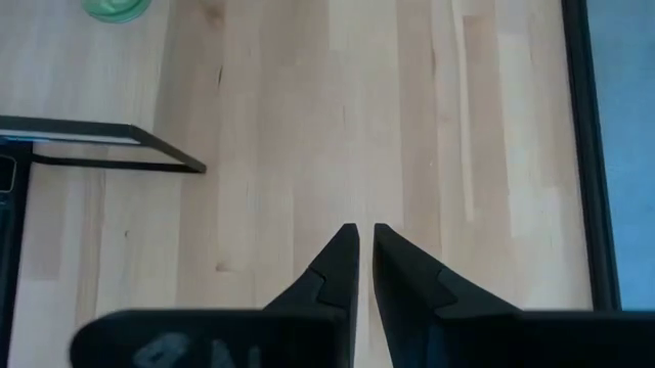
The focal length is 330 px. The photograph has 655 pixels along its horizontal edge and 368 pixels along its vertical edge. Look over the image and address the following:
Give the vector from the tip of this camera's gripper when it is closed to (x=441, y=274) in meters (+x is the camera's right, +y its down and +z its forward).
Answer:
(0.013, 0.000, -0.041)

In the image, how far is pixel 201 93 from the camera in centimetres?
43.5

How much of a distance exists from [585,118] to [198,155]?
1.704ft

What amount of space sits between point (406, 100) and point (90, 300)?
18.50 inches

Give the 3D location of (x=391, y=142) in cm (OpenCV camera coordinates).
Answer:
(8.7, -5.3, 43.9)

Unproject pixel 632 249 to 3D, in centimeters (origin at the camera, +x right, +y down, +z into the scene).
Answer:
(40.1, 8.7, 42.8)

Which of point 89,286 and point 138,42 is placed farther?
point 89,286

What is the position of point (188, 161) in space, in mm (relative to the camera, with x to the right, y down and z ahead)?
(-152, -24, 367)

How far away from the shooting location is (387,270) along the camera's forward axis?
0.251 ft

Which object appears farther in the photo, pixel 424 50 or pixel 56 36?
pixel 424 50

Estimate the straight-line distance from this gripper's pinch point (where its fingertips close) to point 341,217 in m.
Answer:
0.316

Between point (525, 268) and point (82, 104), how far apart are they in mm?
518

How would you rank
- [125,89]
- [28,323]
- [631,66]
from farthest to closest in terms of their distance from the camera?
1. [631,66]
2. [28,323]
3. [125,89]

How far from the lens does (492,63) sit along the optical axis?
459mm

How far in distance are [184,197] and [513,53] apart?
0.486 m

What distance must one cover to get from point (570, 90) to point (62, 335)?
72.8 centimetres

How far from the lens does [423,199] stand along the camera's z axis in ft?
1.415

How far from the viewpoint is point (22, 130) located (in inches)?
9.59

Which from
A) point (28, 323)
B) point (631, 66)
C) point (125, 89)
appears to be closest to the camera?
point (125, 89)

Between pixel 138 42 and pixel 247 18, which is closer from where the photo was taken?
pixel 138 42

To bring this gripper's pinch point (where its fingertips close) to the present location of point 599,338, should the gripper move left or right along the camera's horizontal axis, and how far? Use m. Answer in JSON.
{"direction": "right", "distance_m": 0.018}

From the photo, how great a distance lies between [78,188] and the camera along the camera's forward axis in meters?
0.414

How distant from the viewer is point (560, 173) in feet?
1.455

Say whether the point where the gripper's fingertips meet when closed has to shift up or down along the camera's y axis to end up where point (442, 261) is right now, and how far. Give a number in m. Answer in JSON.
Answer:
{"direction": "down", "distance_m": 0.081}

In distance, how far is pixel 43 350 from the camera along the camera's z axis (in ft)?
1.272

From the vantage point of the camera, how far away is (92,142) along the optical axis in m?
0.272

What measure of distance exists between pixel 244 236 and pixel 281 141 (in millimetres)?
130
